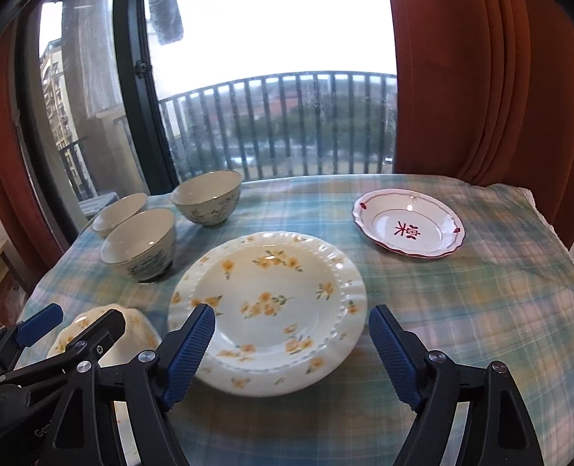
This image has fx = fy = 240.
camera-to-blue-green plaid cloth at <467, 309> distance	21.0 centimeters
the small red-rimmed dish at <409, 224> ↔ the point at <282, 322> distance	24.6 centimeters
